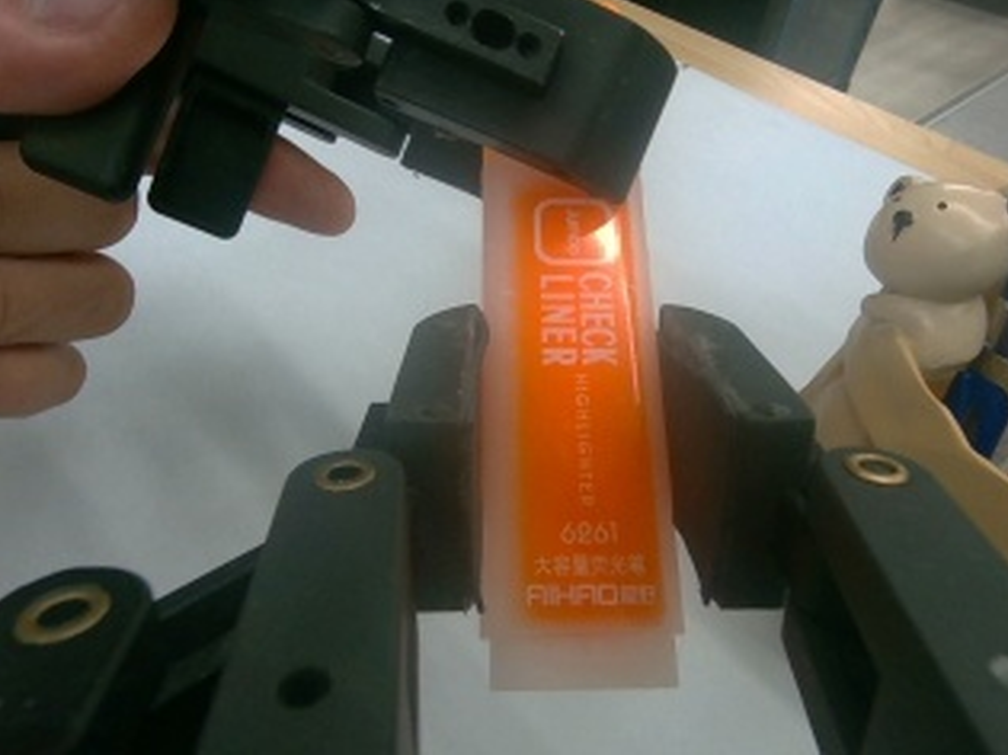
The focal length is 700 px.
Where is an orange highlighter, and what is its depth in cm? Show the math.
Pixel: (580, 555)
Endpoints: (573, 191), (583, 687)
Size in the image = √((583 − 573)² + (687 − 191)²) = 496 px
Actual size ≈ 6.4 cm
Distance from the camera = focal length × actual size / size in the image = 700 × 6.4 / 496 = 9.0 cm
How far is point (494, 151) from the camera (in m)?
0.099
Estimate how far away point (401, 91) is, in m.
0.096
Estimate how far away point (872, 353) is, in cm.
14.7
